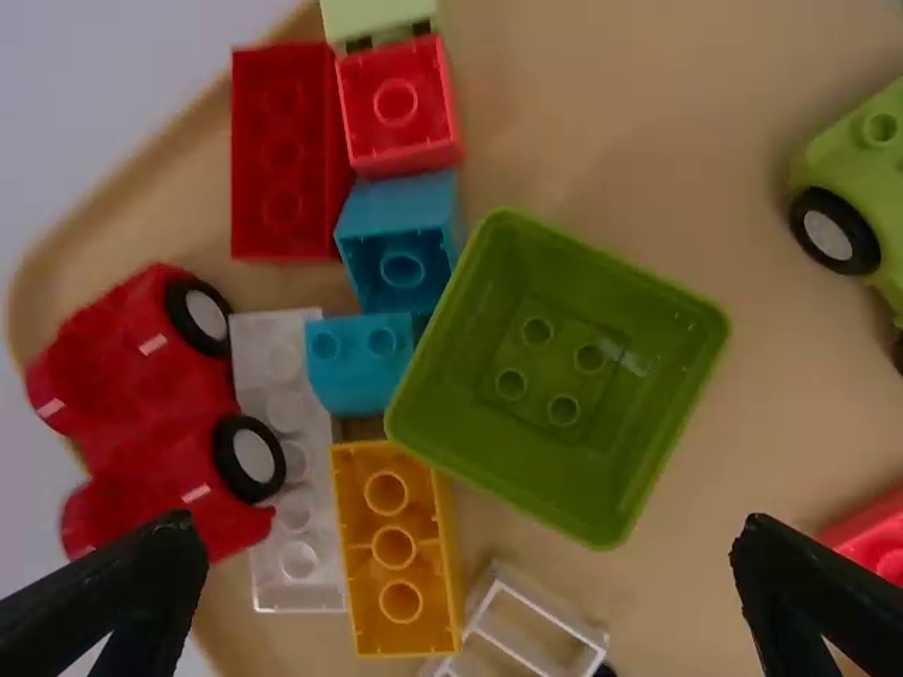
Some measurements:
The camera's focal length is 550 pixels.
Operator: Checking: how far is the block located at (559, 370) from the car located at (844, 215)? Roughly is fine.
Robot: About 3 in
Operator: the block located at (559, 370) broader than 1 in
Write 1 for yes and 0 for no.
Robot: 1
